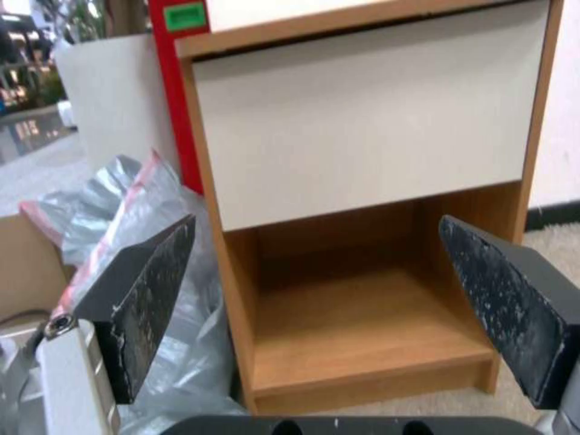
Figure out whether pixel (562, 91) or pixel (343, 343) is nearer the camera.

pixel (343, 343)

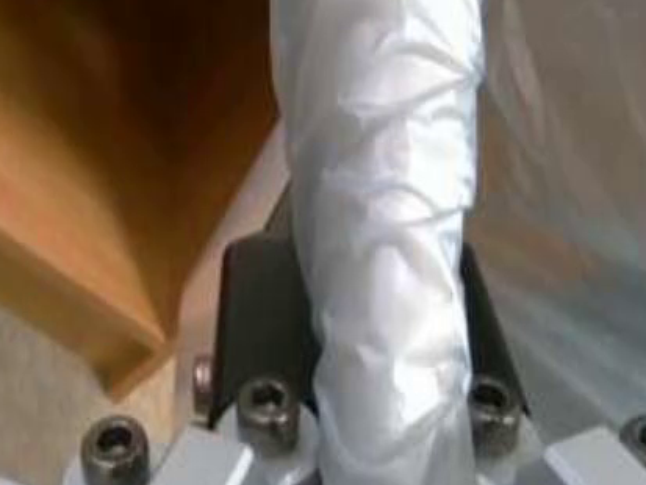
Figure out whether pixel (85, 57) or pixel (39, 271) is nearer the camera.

pixel (39, 271)

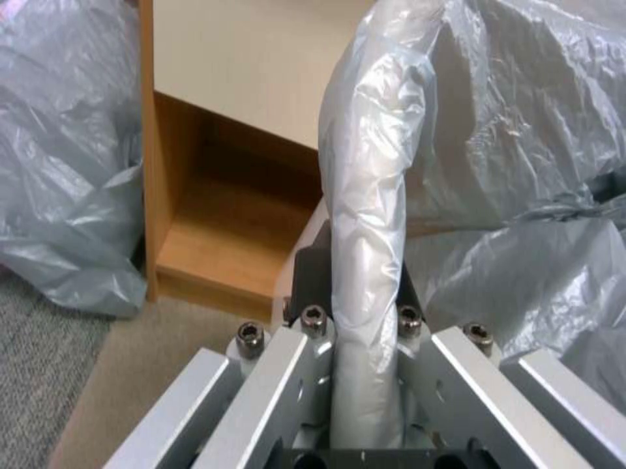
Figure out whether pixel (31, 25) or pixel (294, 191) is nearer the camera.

pixel (31, 25)

